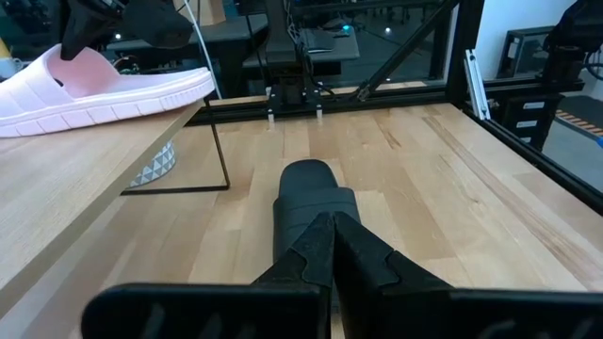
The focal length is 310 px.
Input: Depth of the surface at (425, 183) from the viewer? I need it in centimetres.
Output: approximately 43 centimetres
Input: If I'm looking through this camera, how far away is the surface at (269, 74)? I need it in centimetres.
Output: approximately 65 centimetres
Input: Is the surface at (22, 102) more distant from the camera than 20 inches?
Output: no
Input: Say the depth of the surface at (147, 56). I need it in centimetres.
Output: approximately 96 centimetres
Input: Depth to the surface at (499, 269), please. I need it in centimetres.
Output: approximately 29 centimetres
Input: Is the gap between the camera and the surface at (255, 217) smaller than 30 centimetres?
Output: no
